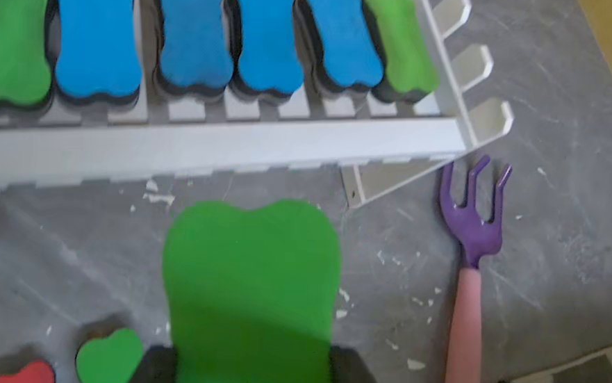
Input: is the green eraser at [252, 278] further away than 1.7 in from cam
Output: Yes.
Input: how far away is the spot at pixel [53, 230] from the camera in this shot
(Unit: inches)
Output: The depth is 12.3 in.
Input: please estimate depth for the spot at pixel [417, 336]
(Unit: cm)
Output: 41.8 cm, roughly.
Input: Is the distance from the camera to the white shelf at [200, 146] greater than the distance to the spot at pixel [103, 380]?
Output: No.
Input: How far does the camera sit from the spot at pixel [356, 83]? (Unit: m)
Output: Depth: 0.269 m.
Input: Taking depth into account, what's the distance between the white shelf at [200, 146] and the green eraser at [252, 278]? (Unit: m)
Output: I get 0.137 m.
